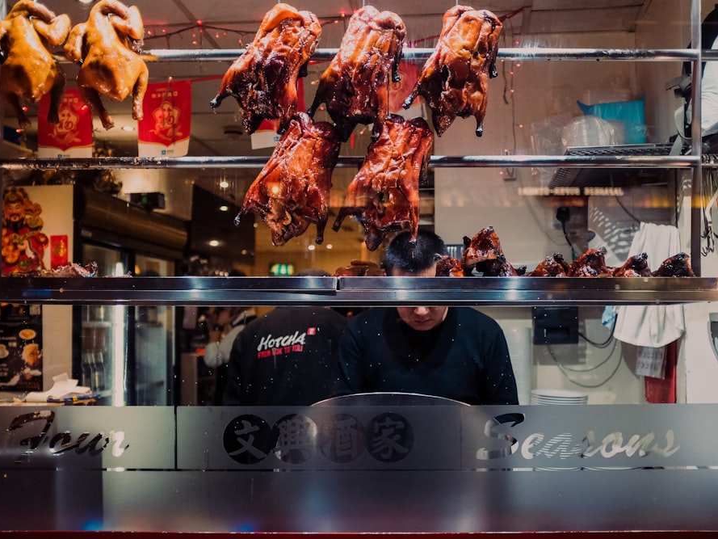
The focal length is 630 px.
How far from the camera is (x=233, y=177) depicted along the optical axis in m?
3.46

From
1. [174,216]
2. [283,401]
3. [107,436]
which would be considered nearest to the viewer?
[107,436]

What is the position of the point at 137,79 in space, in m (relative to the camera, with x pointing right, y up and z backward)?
(-0.76, 0.65, -2.14)

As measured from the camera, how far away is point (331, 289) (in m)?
1.87

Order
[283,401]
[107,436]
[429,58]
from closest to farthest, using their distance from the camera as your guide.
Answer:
1. [429,58]
2. [107,436]
3. [283,401]

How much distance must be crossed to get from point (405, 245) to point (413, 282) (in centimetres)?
100

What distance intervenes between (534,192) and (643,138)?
2.02 ft

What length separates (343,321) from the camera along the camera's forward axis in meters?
3.09

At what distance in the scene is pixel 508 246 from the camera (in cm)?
336

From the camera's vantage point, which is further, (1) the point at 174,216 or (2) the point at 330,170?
(1) the point at 174,216

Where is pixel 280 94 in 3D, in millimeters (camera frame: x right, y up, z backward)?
(-256, 574, -2053)

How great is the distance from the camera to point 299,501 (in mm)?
2012

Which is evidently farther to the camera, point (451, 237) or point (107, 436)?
point (451, 237)

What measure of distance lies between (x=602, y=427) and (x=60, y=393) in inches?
98.9

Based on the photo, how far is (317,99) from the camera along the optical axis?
2031 millimetres

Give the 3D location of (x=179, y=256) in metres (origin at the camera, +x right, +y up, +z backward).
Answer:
(-1.20, 0.09, -4.19)

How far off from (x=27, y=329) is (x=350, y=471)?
6.34 ft

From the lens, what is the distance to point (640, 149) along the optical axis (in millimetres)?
2830

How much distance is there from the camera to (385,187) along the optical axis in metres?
2.01

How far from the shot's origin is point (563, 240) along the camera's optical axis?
3.36 m

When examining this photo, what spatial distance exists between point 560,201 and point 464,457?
1.66 metres

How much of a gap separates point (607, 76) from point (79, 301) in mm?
3076

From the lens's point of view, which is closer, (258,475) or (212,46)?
(258,475)
